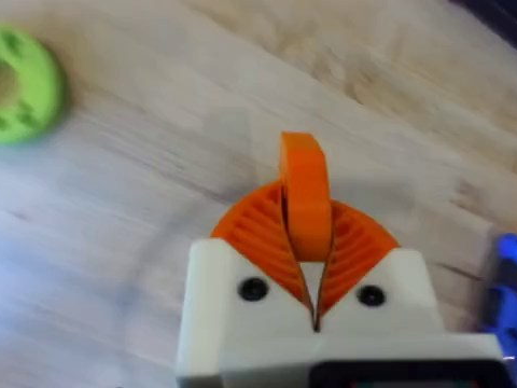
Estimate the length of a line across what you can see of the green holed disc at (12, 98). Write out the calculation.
Physical size ≈ 8.5 cm
Endpoints: (12, 28), (12, 142)
Size in pixels = 142 − 28 = 114 px
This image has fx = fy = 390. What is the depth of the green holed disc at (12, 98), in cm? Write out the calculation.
Depth = focal length × physical size / size in pixels = 390 × 8.5 / 114 = 29.1 cm
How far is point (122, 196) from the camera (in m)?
0.330
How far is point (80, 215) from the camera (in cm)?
32.4
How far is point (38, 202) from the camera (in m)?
0.318
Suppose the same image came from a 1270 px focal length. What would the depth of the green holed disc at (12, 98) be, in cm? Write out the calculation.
Depth = focal length × physical size / size in pixels = 1270 × 8.5 / 114 = 94.7 cm
